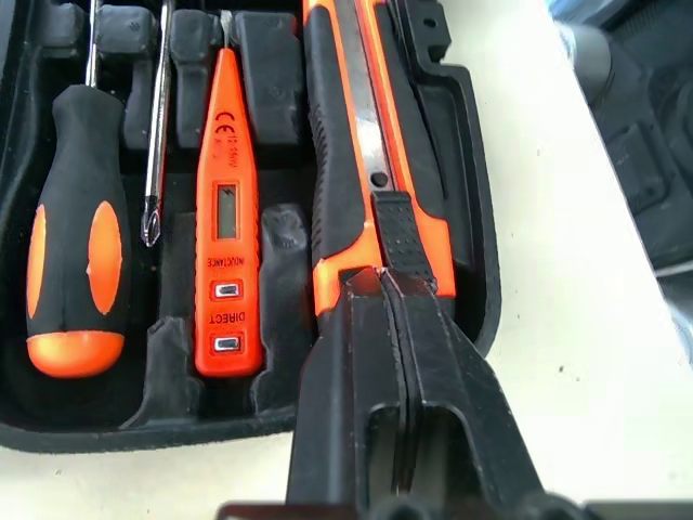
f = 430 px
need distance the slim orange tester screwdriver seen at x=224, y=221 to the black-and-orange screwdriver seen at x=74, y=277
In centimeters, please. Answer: 4.0 centimeters
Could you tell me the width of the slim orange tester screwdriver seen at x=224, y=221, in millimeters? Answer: 16 millimeters
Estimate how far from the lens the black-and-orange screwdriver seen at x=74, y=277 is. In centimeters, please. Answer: 10.7 centimeters
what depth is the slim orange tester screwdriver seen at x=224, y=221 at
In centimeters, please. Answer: 12.0 centimeters
